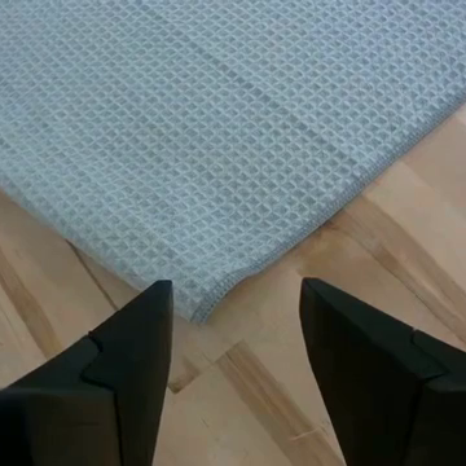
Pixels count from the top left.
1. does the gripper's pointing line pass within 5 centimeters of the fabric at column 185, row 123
yes
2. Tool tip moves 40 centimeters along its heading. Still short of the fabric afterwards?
no
